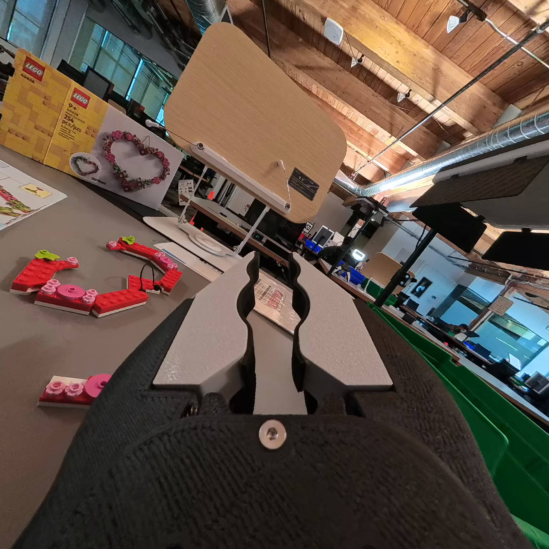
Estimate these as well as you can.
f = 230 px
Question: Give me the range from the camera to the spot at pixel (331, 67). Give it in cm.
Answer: 380.5 cm.

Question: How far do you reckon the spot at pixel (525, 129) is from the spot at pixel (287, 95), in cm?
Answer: 280.3 cm.

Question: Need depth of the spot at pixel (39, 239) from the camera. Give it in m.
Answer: 0.225 m.

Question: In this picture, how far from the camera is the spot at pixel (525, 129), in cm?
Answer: 200.4 cm.

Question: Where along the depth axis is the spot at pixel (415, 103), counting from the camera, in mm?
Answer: 3546 mm.

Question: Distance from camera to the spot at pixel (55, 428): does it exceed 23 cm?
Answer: No.

